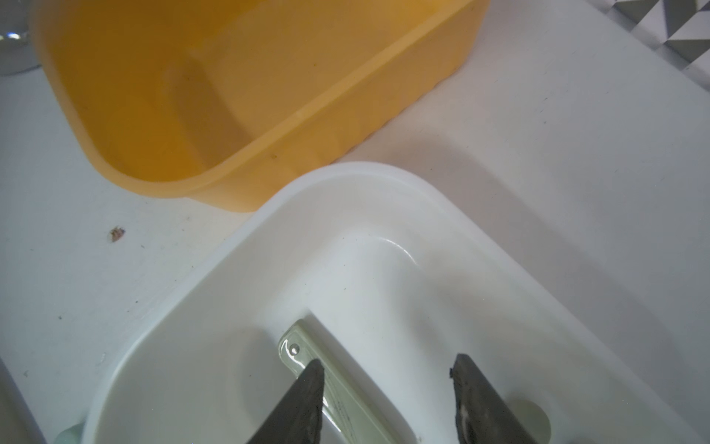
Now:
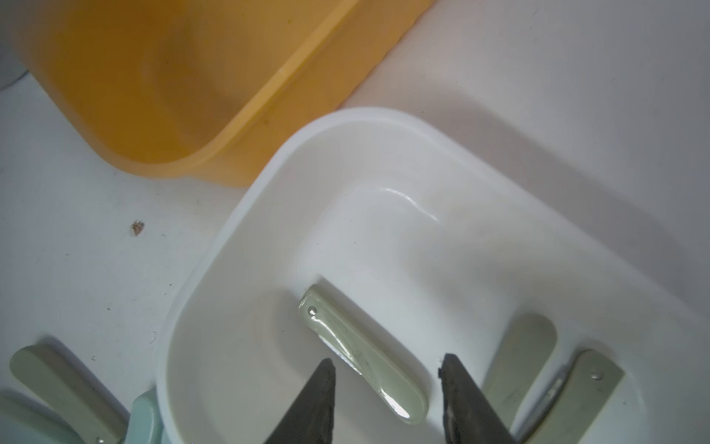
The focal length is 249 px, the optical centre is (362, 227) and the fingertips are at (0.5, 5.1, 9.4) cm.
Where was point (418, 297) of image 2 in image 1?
[409, 351]
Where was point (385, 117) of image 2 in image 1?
[393, 176]
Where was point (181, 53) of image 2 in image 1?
[203, 75]
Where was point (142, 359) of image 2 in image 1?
[82, 383]
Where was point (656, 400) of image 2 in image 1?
out of view
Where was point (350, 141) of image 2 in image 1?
[356, 190]
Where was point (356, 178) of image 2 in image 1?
[357, 222]
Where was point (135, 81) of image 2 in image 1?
[151, 93]
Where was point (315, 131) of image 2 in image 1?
[324, 177]
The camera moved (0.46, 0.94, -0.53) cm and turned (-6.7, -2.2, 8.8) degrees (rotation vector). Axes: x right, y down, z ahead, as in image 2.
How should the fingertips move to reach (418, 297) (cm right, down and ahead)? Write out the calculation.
In image 1: (409, 351)
Lens distortion: small, but non-square pixels can throw off triangulation
Estimated depth ≈ 16.0 cm
Right of the camera ≈ 3.6 cm
Down from the camera ≈ 4.2 cm
Offset = (right, down, depth) - fingertips = (3.6, 4.2, 16.0) - (0.5, 5.1, 9.4) = (3.1, -0.9, 6.6) cm
Is that point where the fingertips would close? no
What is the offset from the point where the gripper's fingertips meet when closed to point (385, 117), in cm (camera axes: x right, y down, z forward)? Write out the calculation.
In image 1: (393, 176)
Lens distortion: small, but non-square pixels can throw off triangulation
Estimated depth ≈ 10.4 cm
Right of the camera ≈ 0.9 cm
Down from the camera ≈ -4.3 cm
Offset = (right, down, depth) - fingertips = (0.9, -4.3, 10.4) - (0.5, 5.1, 9.4) = (0.4, -9.4, 1.0) cm
Is that point where the fingertips would close? no
